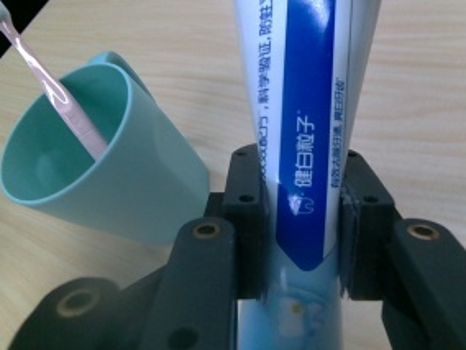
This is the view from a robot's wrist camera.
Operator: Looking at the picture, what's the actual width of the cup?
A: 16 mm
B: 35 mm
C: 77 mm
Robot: C
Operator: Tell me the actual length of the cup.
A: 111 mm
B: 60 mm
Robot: A
